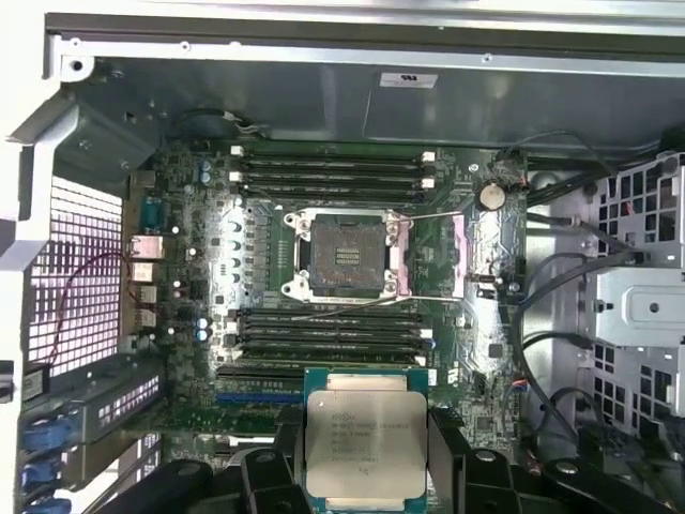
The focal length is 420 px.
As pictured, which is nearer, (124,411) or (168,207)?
(124,411)

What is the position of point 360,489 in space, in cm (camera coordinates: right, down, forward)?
(0.6, 7.9, 14.7)

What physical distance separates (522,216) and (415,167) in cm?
9.6

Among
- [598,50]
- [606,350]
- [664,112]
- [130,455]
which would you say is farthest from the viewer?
[606,350]

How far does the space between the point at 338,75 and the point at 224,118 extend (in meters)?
0.109

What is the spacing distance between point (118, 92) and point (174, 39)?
0.224 ft

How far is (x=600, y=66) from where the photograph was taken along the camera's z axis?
0.196m

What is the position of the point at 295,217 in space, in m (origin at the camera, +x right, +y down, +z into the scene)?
(-0.037, -0.036, 0.341)

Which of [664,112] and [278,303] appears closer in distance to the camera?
[664,112]

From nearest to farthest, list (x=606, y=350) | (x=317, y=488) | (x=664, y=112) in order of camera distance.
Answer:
(x=317, y=488), (x=664, y=112), (x=606, y=350)

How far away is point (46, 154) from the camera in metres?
0.205

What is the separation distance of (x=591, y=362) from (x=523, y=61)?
266 millimetres

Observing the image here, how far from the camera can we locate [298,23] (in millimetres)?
193

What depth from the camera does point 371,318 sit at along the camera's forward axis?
13.35 inches

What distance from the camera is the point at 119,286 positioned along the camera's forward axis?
11.95 inches

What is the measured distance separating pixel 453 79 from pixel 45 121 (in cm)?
20.7

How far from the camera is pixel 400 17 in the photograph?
19.4 centimetres

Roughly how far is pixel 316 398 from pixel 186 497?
2.37 inches

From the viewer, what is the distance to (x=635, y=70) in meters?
0.198

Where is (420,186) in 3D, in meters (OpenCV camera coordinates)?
(0.062, -0.060, 0.337)

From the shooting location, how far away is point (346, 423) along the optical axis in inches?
5.79

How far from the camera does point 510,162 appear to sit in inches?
13.53

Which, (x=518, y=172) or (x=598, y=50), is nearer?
(x=598, y=50)
